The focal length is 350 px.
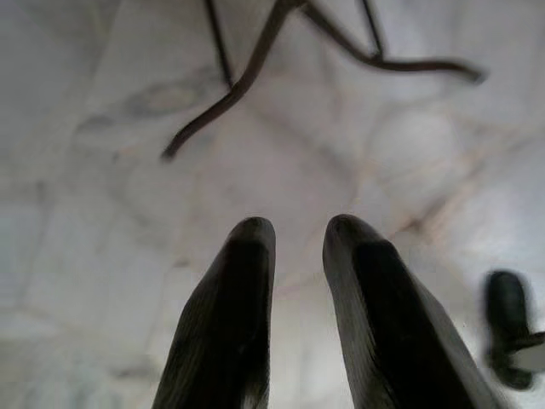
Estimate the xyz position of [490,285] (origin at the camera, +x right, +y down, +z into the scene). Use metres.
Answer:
(0.381, 0.143, 0.608)

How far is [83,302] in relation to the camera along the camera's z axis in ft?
2.672

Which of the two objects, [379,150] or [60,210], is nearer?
[379,150]

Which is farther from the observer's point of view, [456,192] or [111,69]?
[111,69]

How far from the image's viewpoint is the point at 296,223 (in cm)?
68.1

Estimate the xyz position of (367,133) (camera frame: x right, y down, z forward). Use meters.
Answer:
(0.182, -0.138, 0.674)

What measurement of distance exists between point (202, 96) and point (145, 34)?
22.2cm

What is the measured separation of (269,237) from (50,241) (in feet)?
3.041

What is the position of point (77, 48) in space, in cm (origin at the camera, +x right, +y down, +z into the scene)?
(-48.7, -38.7, 86.1)

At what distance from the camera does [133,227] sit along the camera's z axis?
801mm

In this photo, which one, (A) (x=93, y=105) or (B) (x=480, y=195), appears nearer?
(B) (x=480, y=195)

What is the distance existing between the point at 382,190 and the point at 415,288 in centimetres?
61.9

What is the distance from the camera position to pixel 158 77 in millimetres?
828

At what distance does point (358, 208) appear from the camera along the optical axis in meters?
0.662

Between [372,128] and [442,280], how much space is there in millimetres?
311

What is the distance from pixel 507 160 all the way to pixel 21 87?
110.8 centimetres

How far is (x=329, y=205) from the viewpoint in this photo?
67.3cm

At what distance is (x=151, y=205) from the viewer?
2.610 feet

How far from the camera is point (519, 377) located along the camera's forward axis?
54.7cm

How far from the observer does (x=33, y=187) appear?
2.799ft

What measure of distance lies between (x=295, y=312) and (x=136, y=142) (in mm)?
531
